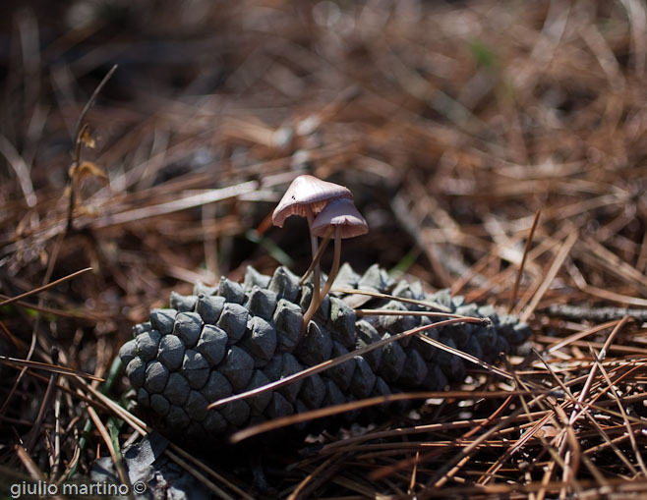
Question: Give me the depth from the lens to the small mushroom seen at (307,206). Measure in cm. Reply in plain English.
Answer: In camera coordinates, the small mushroom seen at (307,206) has a depth of 22.2 centimeters.

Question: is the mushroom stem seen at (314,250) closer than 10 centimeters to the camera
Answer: No.

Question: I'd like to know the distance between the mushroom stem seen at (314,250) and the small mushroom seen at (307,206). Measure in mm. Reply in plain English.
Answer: The Euclidean distance from the mushroom stem seen at (314,250) to the small mushroom seen at (307,206) measures 19 millimeters.

